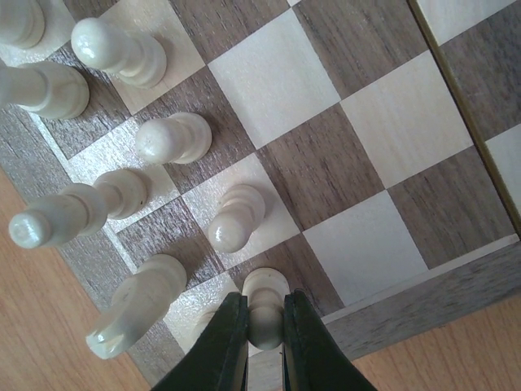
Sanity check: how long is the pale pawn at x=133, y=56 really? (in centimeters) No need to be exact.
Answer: Maybe 3 centimeters.
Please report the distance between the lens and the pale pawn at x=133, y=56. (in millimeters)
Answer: That's 85 millimeters.
